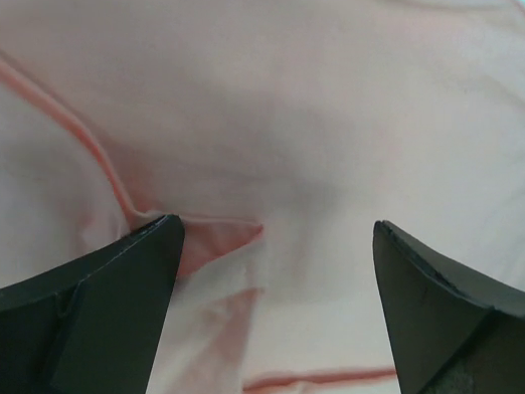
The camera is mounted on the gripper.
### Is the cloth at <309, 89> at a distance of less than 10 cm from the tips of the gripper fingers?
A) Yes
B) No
A

